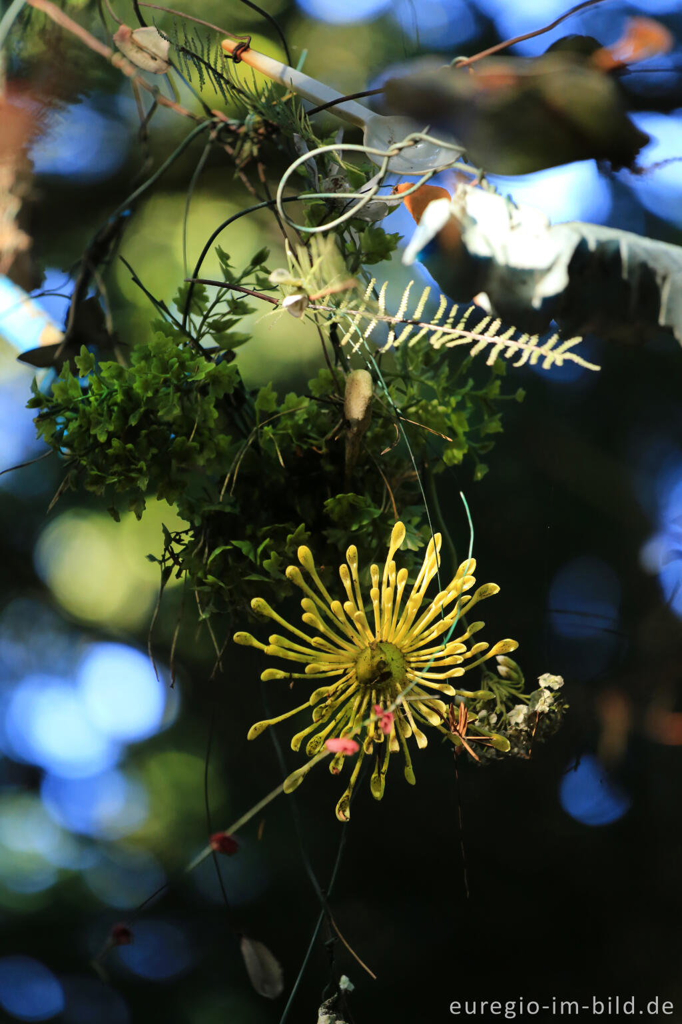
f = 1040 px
From the viewpoint of this shot, is the cream colored fern frond @ x=446, y=330 under 85 cm away?
(A) Yes
(B) No
(A) Yes

Is point x=585, y=847 nearer to the camera than the seed pod @ x=358, y=401, or the other way round?
(A) point x=585, y=847
(B) the seed pod @ x=358, y=401
(B) the seed pod @ x=358, y=401

Order point x=663, y=163 and the yellow spider chrysanthemum flower by distance to the camera: which is closest?
(A) point x=663, y=163
(B) the yellow spider chrysanthemum flower
(B) the yellow spider chrysanthemum flower

Find the distance between the green foliage cluster and the camera.
(A) 63.2 cm
(B) 96.7 cm
(C) 41.3 cm
(D) 27.0 cm
(C) 41.3 cm

